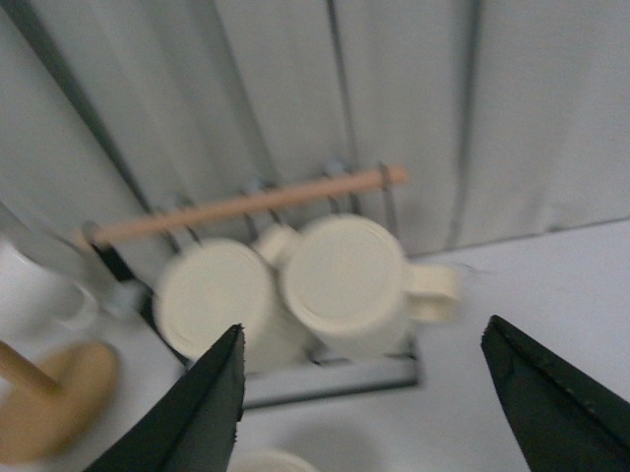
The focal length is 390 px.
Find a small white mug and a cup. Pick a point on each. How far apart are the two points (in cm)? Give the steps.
Small white mug: pixel (42, 269), depth ≈ 33.5 cm
Cup: pixel (350, 285), depth ≈ 22.3 cm
Difference across the image ≈ 25.5 cm
Depth difference = 33.5 − 22.3 = 11.2 cm
Straight-line distance = √(difference across the image² + depth difference²) = √(25.5² + 11.2²) = 27.9 cm
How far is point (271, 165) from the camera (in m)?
0.31
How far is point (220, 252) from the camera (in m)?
0.26
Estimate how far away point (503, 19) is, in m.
0.25
